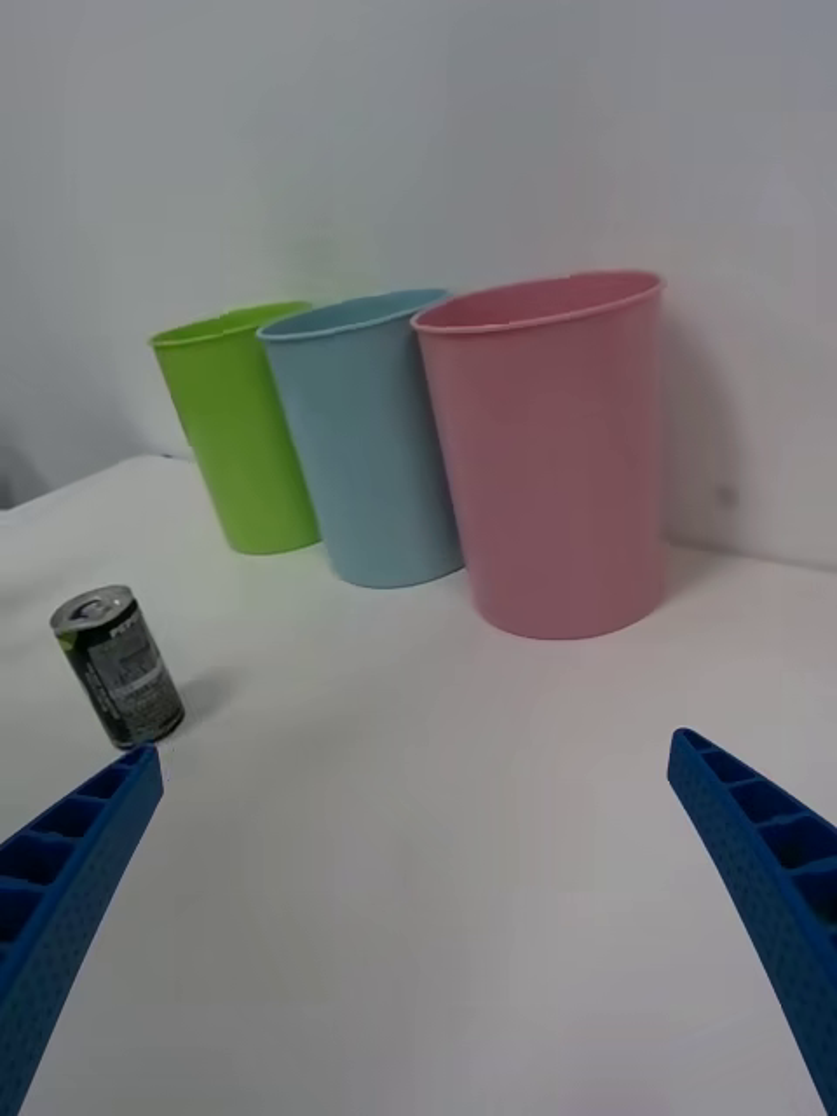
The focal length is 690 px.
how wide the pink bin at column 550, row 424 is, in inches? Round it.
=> 6 in
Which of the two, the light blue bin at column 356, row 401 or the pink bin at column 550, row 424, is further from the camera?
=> the light blue bin
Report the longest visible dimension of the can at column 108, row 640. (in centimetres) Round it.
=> 11 cm
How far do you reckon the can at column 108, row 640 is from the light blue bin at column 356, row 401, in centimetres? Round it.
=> 24 cm
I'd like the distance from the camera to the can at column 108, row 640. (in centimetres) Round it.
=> 43 cm
